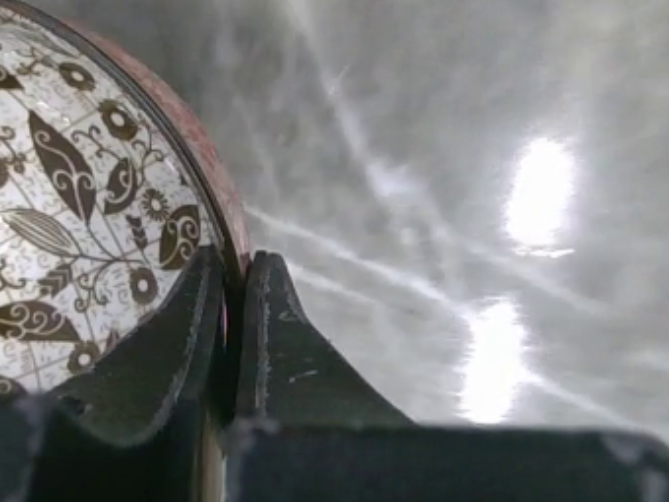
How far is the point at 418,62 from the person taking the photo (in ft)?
0.784

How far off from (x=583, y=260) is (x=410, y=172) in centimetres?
6.3

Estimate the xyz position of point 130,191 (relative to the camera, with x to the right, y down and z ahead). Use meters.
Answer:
(-0.045, -0.013, 0.169)

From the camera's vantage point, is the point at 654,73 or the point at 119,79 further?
the point at 654,73

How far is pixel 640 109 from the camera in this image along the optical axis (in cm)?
24.4

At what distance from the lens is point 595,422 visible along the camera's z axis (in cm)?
27.0

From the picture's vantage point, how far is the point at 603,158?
0.813 ft

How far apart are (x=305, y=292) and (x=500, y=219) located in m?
0.067

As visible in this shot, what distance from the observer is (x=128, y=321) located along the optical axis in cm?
17.4

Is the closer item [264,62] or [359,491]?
[359,491]

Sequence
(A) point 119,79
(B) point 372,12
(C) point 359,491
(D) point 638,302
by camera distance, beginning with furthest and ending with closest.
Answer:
(D) point 638,302
(B) point 372,12
(A) point 119,79
(C) point 359,491

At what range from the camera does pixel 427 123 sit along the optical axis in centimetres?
24.4

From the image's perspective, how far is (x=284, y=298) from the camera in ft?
0.384

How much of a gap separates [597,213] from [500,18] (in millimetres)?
69

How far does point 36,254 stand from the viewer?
178mm

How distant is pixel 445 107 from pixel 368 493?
22.0 cm

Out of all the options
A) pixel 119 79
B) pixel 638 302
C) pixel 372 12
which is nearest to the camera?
pixel 119 79

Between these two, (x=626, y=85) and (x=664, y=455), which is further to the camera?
(x=626, y=85)

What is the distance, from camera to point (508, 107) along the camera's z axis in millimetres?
243

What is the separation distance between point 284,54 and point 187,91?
0.033 meters

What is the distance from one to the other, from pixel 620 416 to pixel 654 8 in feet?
0.437

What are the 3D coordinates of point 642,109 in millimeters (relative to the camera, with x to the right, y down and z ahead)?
(96, -45, 244)

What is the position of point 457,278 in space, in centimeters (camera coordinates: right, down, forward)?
(4.0, 0.8, 25.7)
